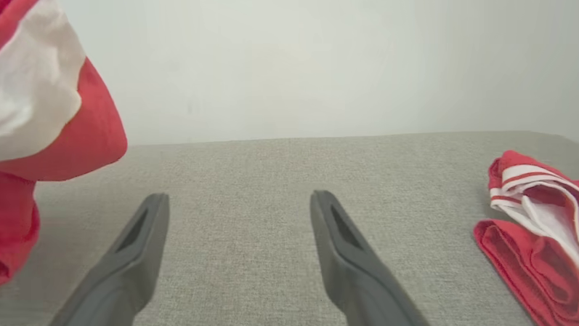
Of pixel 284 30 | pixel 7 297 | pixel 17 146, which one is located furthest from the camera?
pixel 284 30

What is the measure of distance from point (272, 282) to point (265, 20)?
1.297 ft

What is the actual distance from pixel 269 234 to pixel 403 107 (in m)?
0.383

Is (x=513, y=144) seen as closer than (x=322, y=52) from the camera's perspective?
Yes

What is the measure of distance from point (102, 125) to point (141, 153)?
24.3cm

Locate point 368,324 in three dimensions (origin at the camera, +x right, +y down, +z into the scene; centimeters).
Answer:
(1.6, 3.2, 7.0)

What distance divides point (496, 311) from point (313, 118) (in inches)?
15.81

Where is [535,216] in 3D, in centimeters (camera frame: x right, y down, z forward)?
(15.5, 3.4, 23.4)

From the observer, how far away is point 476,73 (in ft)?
1.779

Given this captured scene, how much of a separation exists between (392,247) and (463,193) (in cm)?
10.1

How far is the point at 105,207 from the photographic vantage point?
28.2cm

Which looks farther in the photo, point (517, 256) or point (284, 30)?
point (284, 30)

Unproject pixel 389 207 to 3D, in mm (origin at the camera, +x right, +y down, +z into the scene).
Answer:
(78, 35, 284)

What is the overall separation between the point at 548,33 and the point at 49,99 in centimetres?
60.8

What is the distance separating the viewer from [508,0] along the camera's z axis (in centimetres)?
50.3

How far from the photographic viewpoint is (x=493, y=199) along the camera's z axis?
0.874ft

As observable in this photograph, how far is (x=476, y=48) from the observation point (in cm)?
52.8

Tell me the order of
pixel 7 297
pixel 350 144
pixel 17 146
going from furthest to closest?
pixel 350 144 > pixel 7 297 > pixel 17 146

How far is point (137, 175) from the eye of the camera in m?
0.333

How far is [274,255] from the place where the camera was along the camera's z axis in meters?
0.234

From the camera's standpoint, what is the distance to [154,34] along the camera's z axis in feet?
1.654

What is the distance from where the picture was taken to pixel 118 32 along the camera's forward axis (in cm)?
50.0

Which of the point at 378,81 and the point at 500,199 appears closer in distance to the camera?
the point at 500,199
